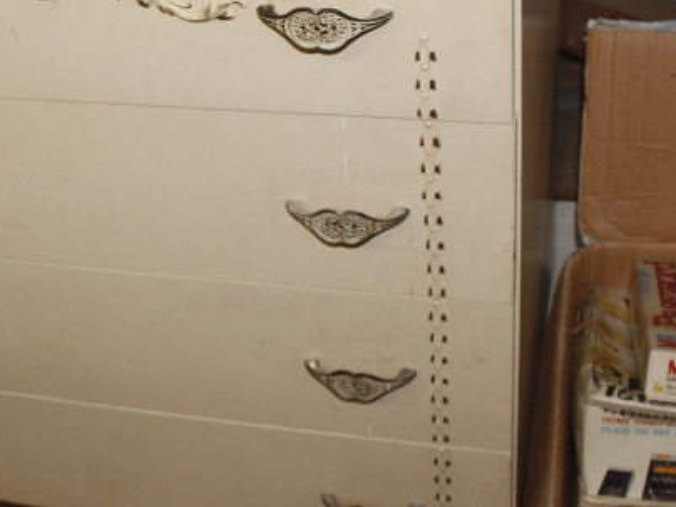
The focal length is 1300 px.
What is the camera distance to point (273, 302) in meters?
1.18

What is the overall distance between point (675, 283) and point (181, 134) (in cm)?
65

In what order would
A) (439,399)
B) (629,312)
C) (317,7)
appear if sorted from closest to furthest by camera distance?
(317,7) < (439,399) < (629,312)

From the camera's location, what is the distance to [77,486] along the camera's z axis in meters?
1.43

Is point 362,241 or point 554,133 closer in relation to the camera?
point 362,241

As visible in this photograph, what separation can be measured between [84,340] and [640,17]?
2.57 feet

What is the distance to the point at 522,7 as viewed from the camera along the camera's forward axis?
97 cm

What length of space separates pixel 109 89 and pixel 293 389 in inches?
14.1

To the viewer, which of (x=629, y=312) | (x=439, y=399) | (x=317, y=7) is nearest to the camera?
(x=317, y=7)

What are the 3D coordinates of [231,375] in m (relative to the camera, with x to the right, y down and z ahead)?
(-0.10, 0.12, 1.25)

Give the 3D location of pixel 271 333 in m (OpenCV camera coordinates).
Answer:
(-0.06, 0.07, 1.20)

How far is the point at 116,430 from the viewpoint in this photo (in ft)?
4.42

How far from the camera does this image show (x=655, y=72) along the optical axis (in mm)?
1437

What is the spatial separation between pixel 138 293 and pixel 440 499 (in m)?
0.36

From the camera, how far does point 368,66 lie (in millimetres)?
989

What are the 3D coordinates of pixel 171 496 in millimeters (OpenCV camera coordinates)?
(-178, 258, 1402)

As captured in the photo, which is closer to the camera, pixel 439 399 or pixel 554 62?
pixel 439 399

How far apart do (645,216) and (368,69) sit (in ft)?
2.12

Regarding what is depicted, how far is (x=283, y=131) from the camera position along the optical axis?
3.43 ft

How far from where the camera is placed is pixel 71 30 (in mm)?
1015

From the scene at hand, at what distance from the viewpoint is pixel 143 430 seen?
1.34 m

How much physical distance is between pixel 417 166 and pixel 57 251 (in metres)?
0.36

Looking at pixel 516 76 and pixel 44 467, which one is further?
pixel 44 467
